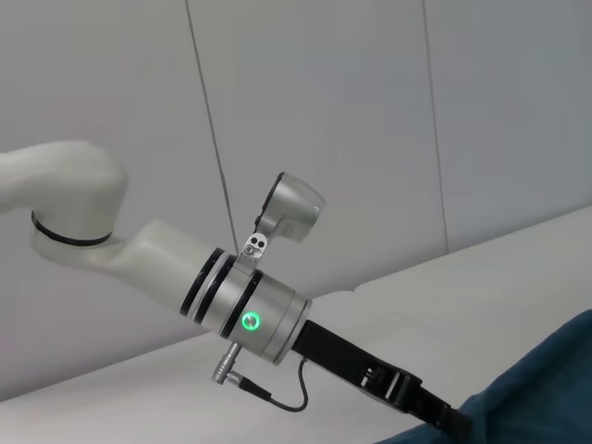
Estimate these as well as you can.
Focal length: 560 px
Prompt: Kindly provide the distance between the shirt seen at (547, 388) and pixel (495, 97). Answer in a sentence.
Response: The actual distance between the shirt seen at (547, 388) and pixel (495, 97) is close to 606 millimeters.

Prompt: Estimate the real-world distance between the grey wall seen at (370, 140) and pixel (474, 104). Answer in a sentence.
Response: Measured point to point, the grey wall seen at (370, 140) and pixel (474, 104) are 217 millimeters apart.

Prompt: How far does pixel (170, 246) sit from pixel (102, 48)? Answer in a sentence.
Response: From pixel (102, 48) to pixel (170, 246) it is 427 millimeters.

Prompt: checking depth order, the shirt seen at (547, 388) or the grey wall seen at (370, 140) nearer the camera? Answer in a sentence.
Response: Looking at the shirt seen at (547, 388) and the grey wall seen at (370, 140), what sits nearer the lens is the shirt.

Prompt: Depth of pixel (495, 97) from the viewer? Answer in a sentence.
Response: The image puts pixel (495, 97) at a depth of 1012 millimeters.

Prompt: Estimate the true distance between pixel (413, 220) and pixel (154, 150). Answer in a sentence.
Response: Pixel (413, 220) and pixel (154, 150) are 461 millimeters apart.

